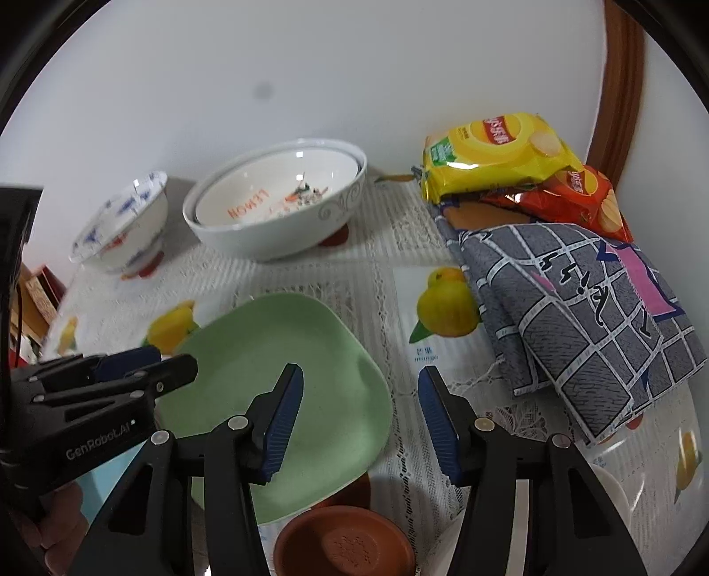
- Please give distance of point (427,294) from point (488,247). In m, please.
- 0.062m
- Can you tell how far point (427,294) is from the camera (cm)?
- 21.7cm
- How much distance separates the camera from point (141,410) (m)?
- 0.076m
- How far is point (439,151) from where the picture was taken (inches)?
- 10.1in
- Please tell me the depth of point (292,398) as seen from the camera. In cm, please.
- 9.8cm
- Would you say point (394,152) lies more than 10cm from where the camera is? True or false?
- true
